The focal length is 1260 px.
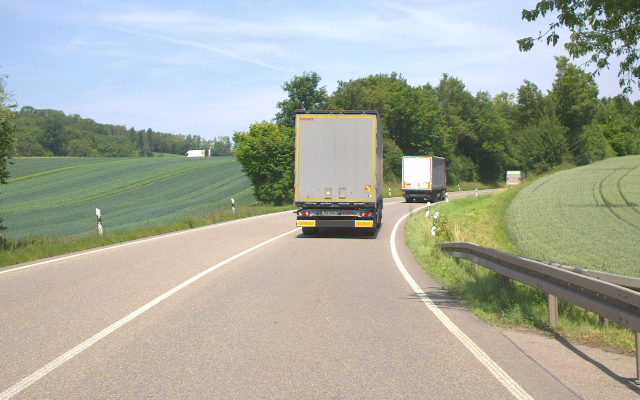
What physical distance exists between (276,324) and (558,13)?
4.84 metres

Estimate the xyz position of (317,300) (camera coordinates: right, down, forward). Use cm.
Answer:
(-3, 138, 1738)

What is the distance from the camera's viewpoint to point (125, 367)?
10679mm

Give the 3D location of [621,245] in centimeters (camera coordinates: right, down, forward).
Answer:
(1352, 205, 5639)

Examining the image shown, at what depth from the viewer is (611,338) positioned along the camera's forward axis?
41.6 feet

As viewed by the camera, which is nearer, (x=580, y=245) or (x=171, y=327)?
(x=171, y=327)

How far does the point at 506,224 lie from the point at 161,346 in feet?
222

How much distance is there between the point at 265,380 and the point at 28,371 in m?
2.05

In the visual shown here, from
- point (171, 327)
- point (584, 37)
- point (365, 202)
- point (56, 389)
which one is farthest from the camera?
point (365, 202)

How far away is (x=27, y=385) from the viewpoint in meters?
9.65

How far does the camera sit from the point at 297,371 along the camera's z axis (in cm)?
1049

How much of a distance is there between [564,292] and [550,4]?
3.51 m

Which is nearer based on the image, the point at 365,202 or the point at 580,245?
the point at 365,202

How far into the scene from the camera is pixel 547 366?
1102 centimetres

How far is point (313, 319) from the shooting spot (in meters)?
14.8

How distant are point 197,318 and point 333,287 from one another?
5252 millimetres

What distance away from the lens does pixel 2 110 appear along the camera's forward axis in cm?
3809

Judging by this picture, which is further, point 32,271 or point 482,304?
point 32,271

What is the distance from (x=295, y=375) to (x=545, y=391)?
206cm

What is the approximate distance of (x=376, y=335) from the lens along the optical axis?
520 inches

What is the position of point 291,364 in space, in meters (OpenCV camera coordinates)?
(-0.25, 1.42, 10.97)

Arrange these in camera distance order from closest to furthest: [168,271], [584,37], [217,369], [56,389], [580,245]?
[56,389], [217,369], [584,37], [168,271], [580,245]

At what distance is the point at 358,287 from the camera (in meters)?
19.8
